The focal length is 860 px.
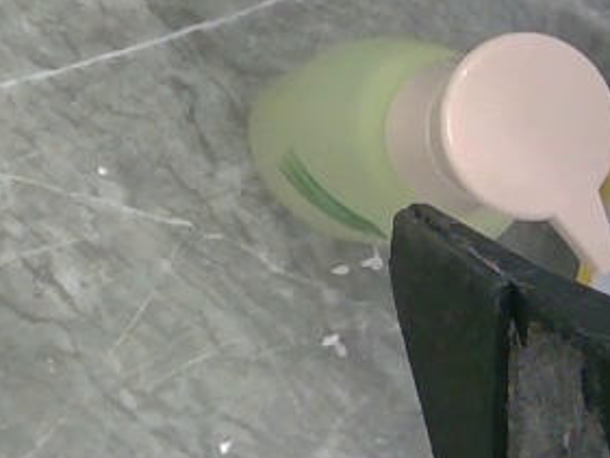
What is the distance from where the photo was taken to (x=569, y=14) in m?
0.432

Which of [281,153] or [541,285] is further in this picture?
[281,153]

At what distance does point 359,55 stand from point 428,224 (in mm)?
154

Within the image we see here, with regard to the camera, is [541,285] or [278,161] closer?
[541,285]

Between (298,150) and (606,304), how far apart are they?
21.1 centimetres

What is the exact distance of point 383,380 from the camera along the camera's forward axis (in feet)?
1.354

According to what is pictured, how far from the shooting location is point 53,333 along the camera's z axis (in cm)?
37.2

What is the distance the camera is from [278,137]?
33.0 centimetres

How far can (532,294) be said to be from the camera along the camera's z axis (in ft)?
0.350

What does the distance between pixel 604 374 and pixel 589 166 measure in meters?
0.152

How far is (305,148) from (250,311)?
11.5 cm

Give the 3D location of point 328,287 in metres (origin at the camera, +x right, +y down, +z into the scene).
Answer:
(0.010, 0.026, 0.404)

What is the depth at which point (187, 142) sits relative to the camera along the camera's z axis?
15.12 inches

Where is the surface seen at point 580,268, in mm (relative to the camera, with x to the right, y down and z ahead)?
(122, 16, 411)

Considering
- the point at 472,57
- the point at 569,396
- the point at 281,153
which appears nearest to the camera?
the point at 569,396

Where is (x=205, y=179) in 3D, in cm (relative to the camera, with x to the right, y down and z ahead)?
(-4.6, -2.3, 38.7)

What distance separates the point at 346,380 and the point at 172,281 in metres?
0.092

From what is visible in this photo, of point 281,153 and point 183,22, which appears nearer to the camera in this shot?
point 281,153

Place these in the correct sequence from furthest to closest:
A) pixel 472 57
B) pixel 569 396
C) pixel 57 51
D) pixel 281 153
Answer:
pixel 57 51 → pixel 281 153 → pixel 472 57 → pixel 569 396

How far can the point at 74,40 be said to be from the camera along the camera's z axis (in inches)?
14.50

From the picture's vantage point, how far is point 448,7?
415 mm

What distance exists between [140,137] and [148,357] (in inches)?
3.83

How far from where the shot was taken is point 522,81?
8.87 inches
